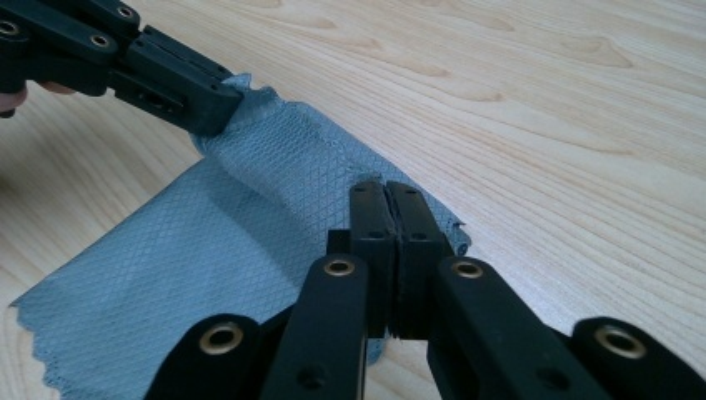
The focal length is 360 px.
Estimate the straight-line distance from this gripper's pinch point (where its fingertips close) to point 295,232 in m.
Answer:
0.051

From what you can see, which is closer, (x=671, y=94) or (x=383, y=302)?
(x=383, y=302)

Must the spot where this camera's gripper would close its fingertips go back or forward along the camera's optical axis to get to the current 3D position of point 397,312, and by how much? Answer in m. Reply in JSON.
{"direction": "back", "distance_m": 0.033}

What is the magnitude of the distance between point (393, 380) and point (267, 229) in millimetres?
78

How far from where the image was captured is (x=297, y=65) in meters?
0.219

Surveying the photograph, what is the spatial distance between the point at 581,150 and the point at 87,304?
0.754 ft

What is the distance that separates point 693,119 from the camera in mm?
175

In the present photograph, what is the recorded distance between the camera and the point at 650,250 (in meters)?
0.143

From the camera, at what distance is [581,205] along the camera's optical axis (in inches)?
6.13

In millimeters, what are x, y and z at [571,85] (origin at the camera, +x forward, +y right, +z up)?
(193, 118, 61)

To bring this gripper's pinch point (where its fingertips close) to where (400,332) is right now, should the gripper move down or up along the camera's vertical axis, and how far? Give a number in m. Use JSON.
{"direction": "down", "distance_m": 0.023}

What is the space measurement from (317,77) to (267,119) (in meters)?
0.082

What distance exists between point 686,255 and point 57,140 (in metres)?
0.308

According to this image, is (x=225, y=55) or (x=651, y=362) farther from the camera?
(x=225, y=55)

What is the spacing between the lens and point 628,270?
13.9 cm

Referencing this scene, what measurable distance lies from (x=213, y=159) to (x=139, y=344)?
0.077 meters

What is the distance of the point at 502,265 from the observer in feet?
0.473

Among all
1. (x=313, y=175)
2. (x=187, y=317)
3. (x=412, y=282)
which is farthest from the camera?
(x=187, y=317)

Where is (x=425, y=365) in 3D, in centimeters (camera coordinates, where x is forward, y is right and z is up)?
(12.8, 2.6, -5.9)

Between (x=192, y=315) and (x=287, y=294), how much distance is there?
0.037 metres

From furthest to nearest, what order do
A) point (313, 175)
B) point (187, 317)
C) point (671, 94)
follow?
point (671, 94) > point (187, 317) > point (313, 175)

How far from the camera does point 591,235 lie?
14.8 centimetres

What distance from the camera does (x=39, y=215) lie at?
176 millimetres

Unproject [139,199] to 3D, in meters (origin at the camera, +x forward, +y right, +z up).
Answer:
(0.176, -0.104, 0.000)

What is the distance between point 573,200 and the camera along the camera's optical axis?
0.516ft

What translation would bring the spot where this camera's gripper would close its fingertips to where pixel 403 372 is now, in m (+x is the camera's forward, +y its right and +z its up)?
(0.015, 0.009, -0.054)

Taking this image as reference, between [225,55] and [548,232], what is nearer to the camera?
[548,232]
